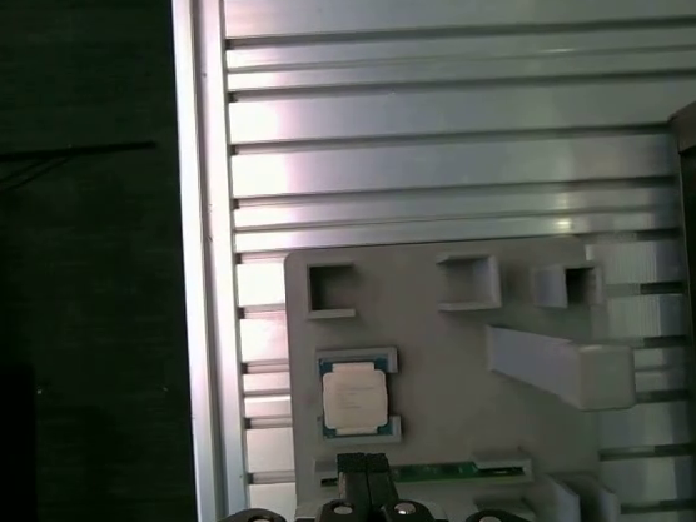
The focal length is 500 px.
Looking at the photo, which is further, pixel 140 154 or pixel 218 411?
pixel 140 154

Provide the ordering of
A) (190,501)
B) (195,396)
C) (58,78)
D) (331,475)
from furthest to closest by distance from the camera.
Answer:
(58,78) → (190,501) → (195,396) → (331,475)

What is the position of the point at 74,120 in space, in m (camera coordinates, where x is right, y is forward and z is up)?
(-0.678, 1.215, 0.348)

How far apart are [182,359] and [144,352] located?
93 millimetres

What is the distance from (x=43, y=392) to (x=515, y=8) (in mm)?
1262

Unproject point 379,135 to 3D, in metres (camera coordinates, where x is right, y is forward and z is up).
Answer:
(0.023, 0.371, 0.092)

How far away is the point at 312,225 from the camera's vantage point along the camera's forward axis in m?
0.365

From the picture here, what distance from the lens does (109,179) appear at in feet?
3.950

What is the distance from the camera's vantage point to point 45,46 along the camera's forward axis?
4.032ft

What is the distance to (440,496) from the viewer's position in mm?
347

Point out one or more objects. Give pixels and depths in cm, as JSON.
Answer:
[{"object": "cpu", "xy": [353, 394], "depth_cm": 33.5}, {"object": "fixture", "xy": [460, 363], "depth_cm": 35.5}, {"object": "thin green strip", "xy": [450, 472], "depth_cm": 33.5}, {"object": "ribbed aluminium table", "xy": [436, 124], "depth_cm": 37.2}]

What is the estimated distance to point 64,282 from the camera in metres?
1.181

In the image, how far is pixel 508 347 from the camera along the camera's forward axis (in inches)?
12.65

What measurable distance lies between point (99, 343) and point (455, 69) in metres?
1.100

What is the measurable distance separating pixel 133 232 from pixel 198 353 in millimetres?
947

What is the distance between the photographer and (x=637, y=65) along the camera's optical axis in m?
0.381

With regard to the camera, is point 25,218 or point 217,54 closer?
point 217,54

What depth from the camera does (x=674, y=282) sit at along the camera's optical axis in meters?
0.373
